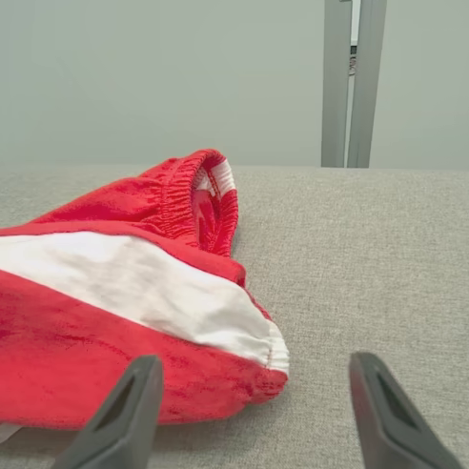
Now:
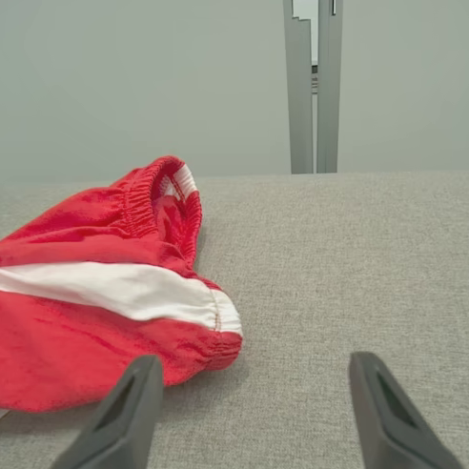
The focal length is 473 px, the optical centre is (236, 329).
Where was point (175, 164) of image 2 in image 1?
[216, 158]
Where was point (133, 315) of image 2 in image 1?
[168, 328]
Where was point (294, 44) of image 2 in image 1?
[333, 23]
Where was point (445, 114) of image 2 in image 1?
out of view
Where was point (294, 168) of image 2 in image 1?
[324, 158]
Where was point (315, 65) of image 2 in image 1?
[354, 45]
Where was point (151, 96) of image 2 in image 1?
[179, 75]
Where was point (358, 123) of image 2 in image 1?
[396, 113]
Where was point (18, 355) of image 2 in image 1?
[36, 368]
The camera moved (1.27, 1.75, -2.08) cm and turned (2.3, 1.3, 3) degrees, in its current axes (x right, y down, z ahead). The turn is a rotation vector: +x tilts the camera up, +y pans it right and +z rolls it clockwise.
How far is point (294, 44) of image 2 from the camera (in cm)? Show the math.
In image 1: (333, 23)
Lens distortion: too large to triangulate
Depth ≈ 65.8 cm
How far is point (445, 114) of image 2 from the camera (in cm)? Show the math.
In image 1: out of view, so can't triangulate
Depth ≈ 67.7 cm
